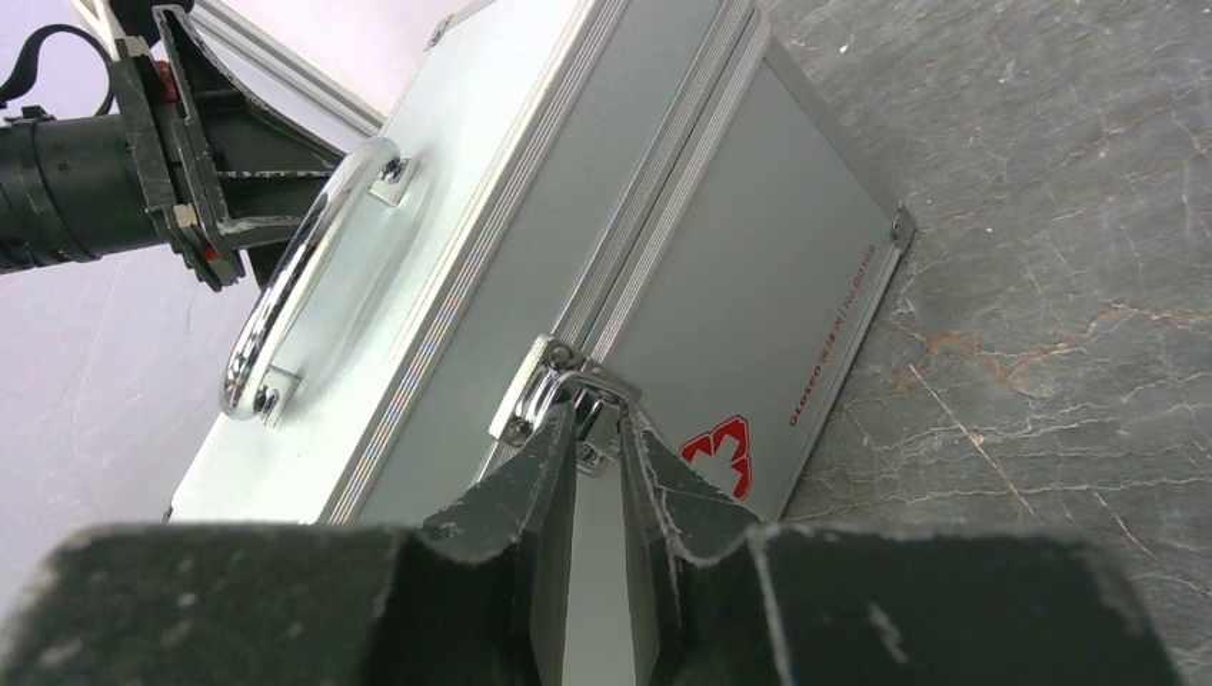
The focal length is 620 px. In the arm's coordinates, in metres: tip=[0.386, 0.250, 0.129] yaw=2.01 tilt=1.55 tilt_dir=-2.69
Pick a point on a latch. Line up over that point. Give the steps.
Latch: at (562, 378)
Spot straight below the gripper: (605, 419)
Error right in the picture ≈ -0.001 m
Error up in the picture ≈ 0.006 m
Picture right, in the arm's axes = (cos(yaw), sin(yaw)) = (cos(2.01), sin(2.01)) = (-0.425, 0.905)
Picture up, in the arm's axes = (-sin(yaw), cos(yaw)) = (-0.905, -0.425)
Move = error right × picture right + error up × picture up = -0.001 × (-0.425, 0.905) + 0.006 × (-0.905, -0.425) = (-0.005, -0.003) m
New position = tip + move = (0.386, 0.250) + (-0.005, -0.003) = (0.381, 0.247) m
Length of the move = √((-0.005)² + (-0.003)²) = 0.006 m
Lined up to begin with (within 0.02 m)? 0.006 < 0.02, so yes
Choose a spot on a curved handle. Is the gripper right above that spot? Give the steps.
Curved handle: at (372, 163)
Spot straight below the gripper: (605, 419)
Error right in the picture ≈ -0.029 m
Error up in the picture ≈ 0.066 m
Picture right, in the arm's axes = (cos(yaw), sin(yaw)) = (cos(2.01), sin(2.01)) = (-0.425, 0.905)
Picture up, in the arm's axes = (-sin(yaw), cos(yaw)) = (-0.905, -0.425)
Move = error right × picture right + error up × picture up = -0.029 × (-0.425, 0.905) + 0.066 × (-0.905, -0.425) = (-0.047, -0.054) m
New position = tip + move = (0.386, 0.250) + (-0.047, -0.054) = (0.339, 0.196) m
Length of the move = √((-0.047)² + (-0.054)²) = 0.072 m
Lined up (within 0.02 m)? 0.072 ≥ 0.02, so no
